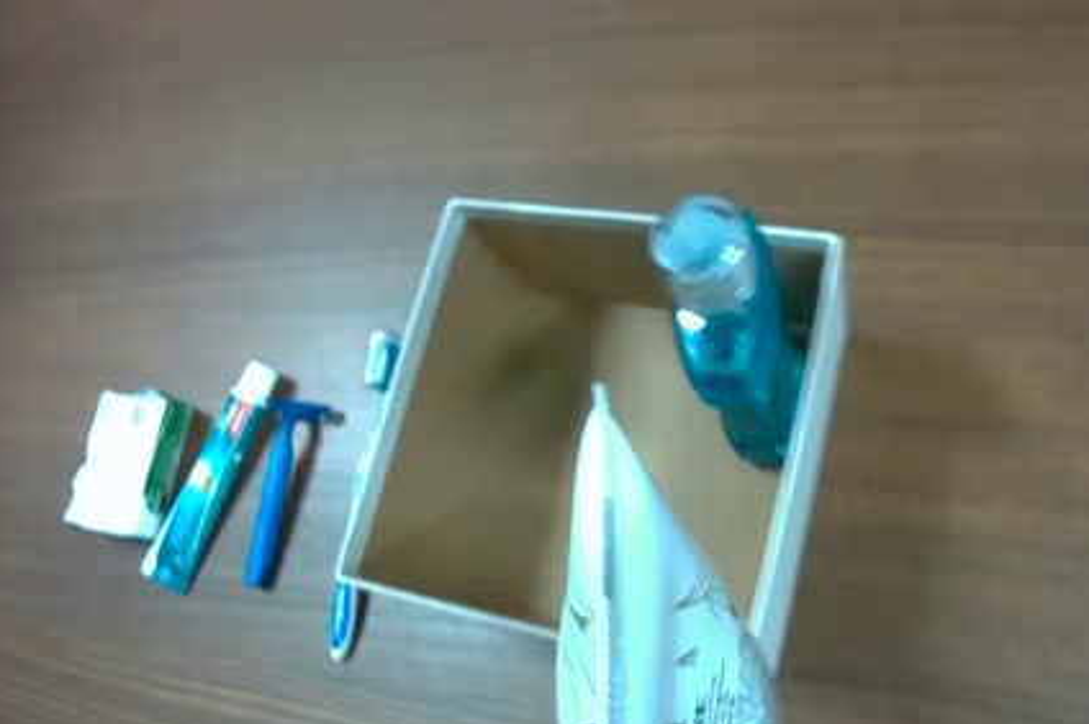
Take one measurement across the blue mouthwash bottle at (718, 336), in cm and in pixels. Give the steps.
True size ≈ 4.1 cm
Endpoints: (678, 349), (781, 317)
Apparent size = √((781 - 678)² + (349 - 317)²) = 108 px
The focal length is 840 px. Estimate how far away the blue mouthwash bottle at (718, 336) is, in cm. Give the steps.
Depth = focal length · true size / apparent size = 840 · 4.1 / 108 = 31.9 cm
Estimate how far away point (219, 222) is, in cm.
56.3
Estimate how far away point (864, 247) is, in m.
0.449
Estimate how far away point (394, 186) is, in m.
0.535
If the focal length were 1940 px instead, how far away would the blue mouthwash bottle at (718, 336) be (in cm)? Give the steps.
Depth = focal length · true size / apparent size = 1940 · 4.1 / 108 = 73.6 cm
